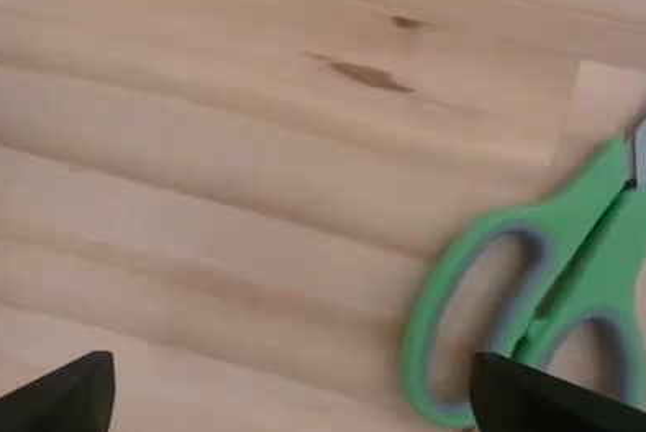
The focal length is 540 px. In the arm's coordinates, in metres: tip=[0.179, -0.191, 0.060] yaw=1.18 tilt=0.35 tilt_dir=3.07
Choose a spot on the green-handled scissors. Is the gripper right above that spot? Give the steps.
Green-handled scissors: pixel (589, 229)
Going straight down, the gripper lands at: (303, 332)
Error right in the image ≈ 0.086 m
Error up in the image ≈ 0.033 m
Image right, in the arm's axes = (cos(yaw), sin(yaw)) = (cos(1.18), sin(1.18)) = (0.381, 0.925)
Image up, in the arm's axes = (-sin(yaw), cos(yaw)) = (-0.925, 0.381)
Move = error right × image right + error up × image up = 0.086 × (0.381, 0.925) + 0.033 × (-0.925, 0.381) = (0.002, 0.092) m
Target = tip + move = (0.179, -0.191) + (0.002, 0.092) = (0.181, -0.099) m
Length of the move = √(0.002² + 0.092²) = 0.092 m
Lined up (within 0.02 m)? 0.092 ≥ 0.02, so no
